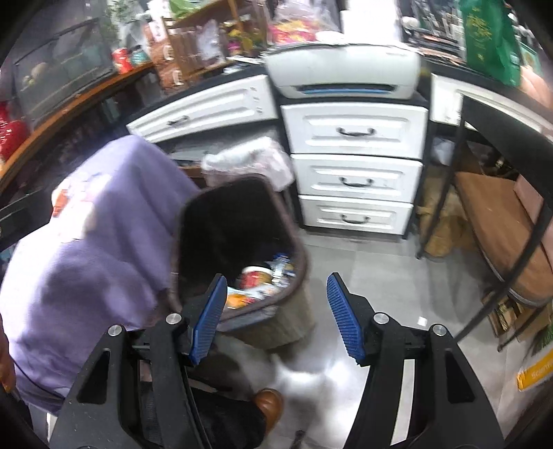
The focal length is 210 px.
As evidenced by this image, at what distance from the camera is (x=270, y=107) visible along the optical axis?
0.579 m

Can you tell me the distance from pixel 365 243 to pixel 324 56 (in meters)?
0.744

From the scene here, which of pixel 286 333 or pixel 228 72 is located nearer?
pixel 286 333

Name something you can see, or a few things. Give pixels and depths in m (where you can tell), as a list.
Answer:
- bin (238,221): 0.516 m
- brown shoe (270,408)
- brown stool (501,235)

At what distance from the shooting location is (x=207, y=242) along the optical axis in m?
0.486

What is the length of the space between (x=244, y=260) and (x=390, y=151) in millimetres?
549

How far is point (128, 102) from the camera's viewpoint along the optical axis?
3.532 ft

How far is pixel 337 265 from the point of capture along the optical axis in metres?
0.838

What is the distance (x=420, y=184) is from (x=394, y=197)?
10.6cm

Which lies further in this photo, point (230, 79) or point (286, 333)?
point (230, 79)

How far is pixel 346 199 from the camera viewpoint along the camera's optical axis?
747mm

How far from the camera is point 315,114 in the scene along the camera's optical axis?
0.556 metres

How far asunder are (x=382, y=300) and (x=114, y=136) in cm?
201.0

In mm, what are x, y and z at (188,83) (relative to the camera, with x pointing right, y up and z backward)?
(-395, 634, -748)

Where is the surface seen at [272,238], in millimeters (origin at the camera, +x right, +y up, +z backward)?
(-10, -38, -547)

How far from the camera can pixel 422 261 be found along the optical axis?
0.734m

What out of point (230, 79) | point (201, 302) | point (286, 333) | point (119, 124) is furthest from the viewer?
point (119, 124)

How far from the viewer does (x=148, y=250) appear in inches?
11.02
